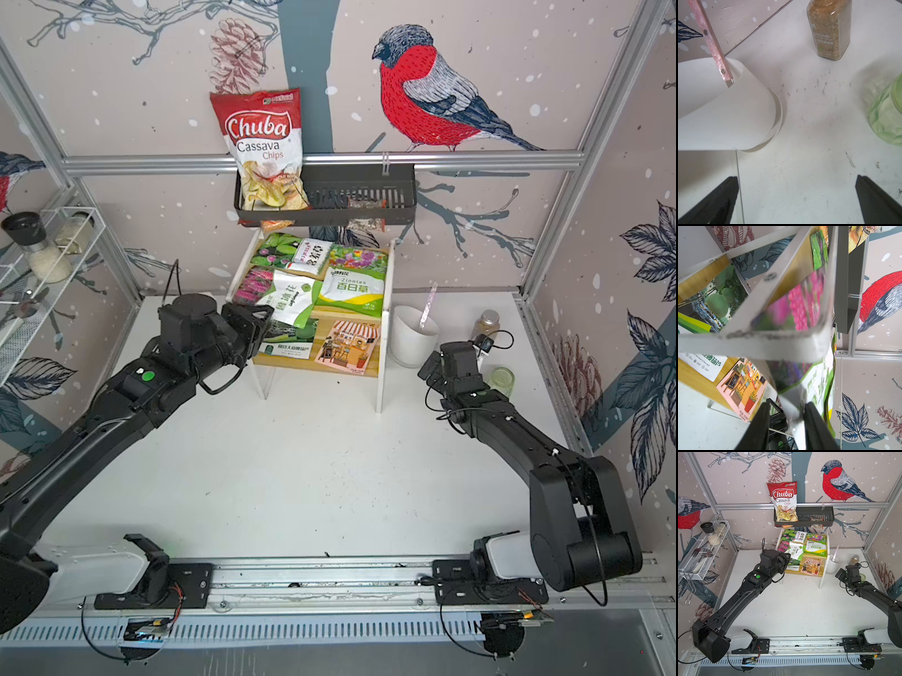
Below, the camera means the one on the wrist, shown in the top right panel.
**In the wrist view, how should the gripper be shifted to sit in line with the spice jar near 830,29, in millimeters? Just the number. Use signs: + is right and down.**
+45, -105

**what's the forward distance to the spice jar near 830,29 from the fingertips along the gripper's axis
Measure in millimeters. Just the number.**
142

